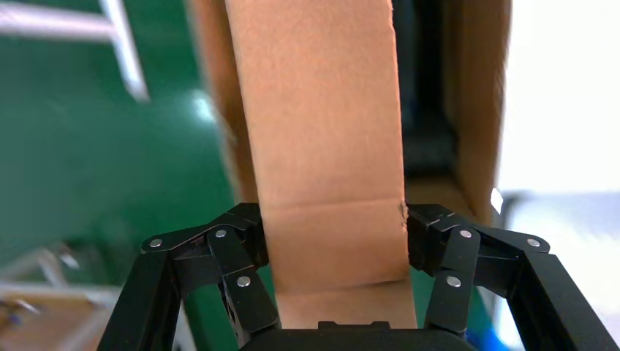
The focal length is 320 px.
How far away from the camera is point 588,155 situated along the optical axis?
48.6 centimetres

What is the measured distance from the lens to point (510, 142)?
50.2cm

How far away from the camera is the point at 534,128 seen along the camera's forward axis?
0.487 meters

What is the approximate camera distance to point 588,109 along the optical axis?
0.461 m

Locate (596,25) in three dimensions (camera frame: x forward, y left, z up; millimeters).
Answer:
(420, -380, 205)

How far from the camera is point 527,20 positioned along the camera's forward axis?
16.99 inches

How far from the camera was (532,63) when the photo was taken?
1.484ft

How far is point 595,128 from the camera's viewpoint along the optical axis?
468 mm

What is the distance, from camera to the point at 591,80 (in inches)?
17.56

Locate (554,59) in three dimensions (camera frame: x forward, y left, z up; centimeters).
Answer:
(44.5, -34.4, 16.9)

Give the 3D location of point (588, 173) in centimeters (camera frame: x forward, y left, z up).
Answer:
(49.6, -43.7, 0.9)

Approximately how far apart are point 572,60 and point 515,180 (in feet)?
0.622

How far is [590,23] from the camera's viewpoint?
42.0 centimetres
